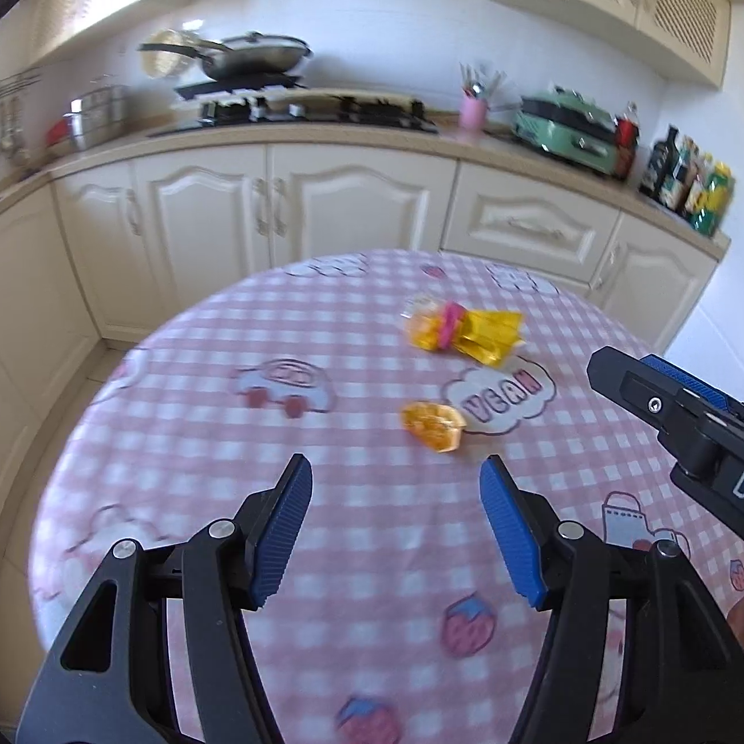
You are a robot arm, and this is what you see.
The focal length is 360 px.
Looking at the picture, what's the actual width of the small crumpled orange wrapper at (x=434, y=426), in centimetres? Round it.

Approximately 3 cm

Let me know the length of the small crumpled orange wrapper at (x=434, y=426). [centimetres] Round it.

Approximately 4 cm

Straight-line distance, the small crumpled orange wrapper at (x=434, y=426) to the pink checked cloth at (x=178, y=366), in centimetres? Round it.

Approximately 18 cm

